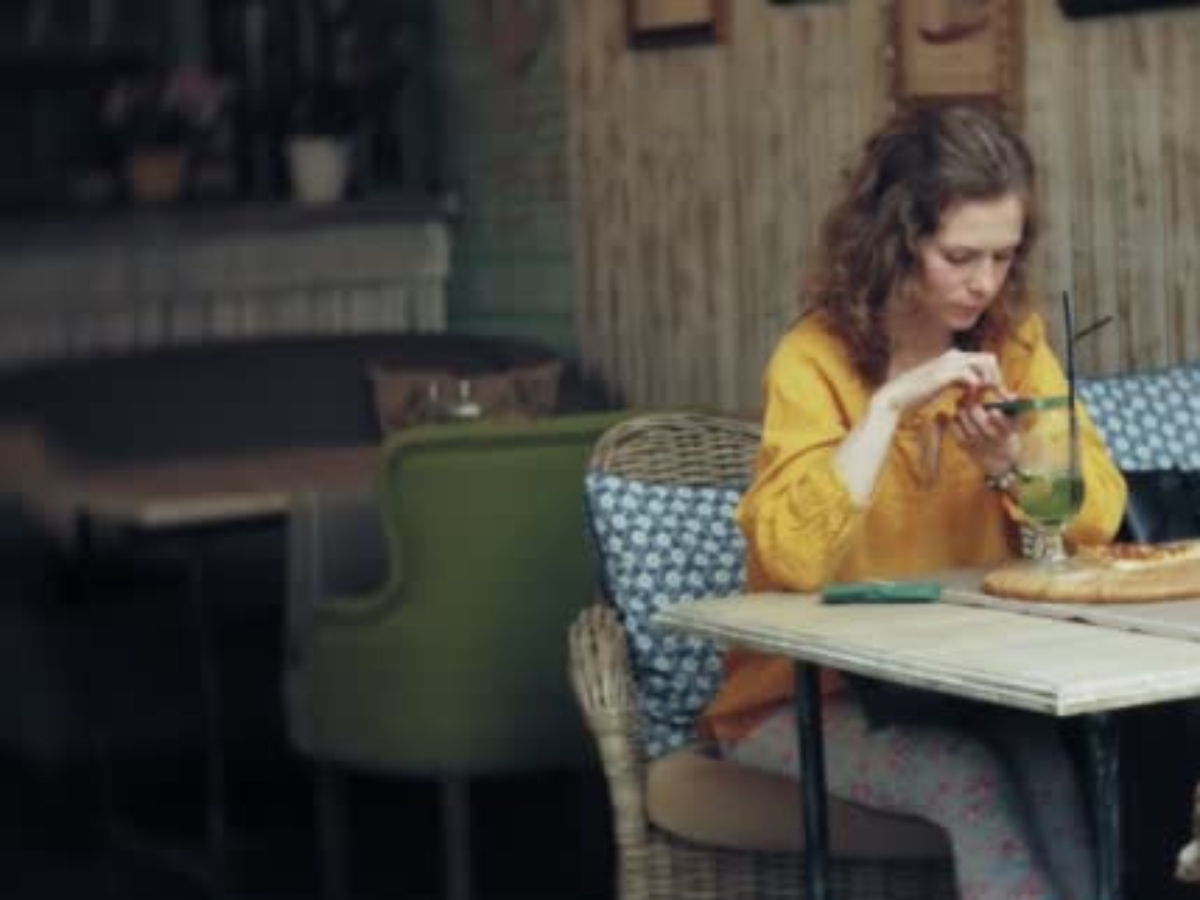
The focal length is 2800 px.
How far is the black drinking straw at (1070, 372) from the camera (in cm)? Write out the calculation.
Endpoints: (1067, 290), (1076, 478)
Real size: about 23.2 cm
Size in pixels = sqrt((1076 - 1067)^2 + (478 - 290)^2) = 188 px
Depth = focal length * real size / size in pixels = 2800 * 23.2 / 188 = 345.5 cm
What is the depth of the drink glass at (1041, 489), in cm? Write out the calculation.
Endpoints: (1041, 397), (1050, 563)
Real size: about 20.6 cm
Size in pixels = sqrt((1050 - 1041)^2 + (563 - 397)^2) = 166 px
Depth = focal length * real size / size in pixels = 2800 * 20.6 / 166 = 347.5 cm
